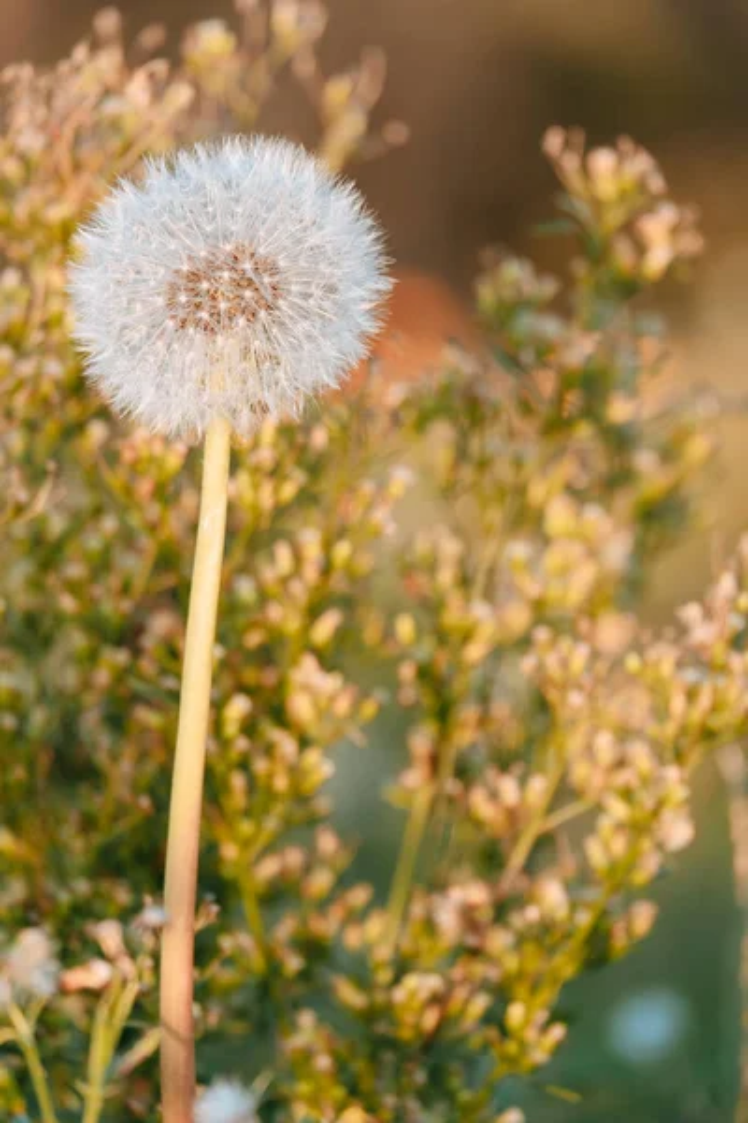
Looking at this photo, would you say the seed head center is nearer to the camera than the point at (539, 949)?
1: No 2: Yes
2
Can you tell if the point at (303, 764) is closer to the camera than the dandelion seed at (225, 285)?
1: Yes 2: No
2
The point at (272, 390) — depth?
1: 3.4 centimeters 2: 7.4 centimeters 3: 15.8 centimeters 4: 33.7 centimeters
4
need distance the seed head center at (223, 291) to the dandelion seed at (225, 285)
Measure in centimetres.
0.1 centimeters
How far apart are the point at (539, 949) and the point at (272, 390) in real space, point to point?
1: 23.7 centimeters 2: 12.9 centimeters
2
